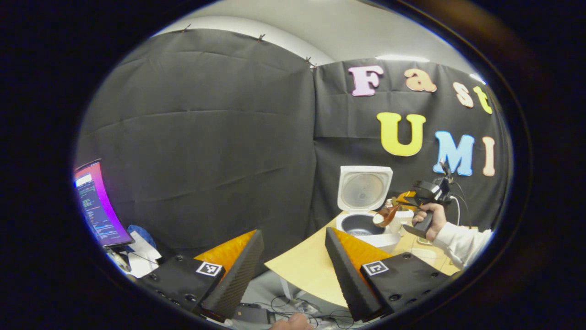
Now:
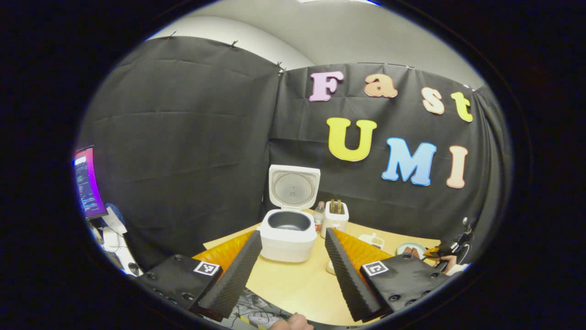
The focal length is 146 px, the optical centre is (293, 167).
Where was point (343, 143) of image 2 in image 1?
[395, 138]
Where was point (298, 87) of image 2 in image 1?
[337, 82]
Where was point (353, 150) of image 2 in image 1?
[406, 145]
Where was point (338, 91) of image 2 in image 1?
[381, 86]
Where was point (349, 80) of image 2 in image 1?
[389, 75]
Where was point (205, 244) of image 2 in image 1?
[268, 264]
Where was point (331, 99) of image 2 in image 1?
[376, 93]
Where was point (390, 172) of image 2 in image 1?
[440, 165]
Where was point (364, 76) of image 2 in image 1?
[402, 70]
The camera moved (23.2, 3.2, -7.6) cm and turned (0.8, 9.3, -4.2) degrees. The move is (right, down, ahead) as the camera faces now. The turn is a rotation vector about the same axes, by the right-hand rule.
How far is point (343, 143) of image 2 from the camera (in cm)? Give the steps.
Same point in image 1: (395, 138)
Lens distortion: too large to triangulate
Depth by eye ≈ 102.1 cm
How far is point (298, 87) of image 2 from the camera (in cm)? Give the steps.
Same point in image 1: (337, 82)
Lens distortion: too large to triangulate
Depth by eye ≈ 121.4 cm
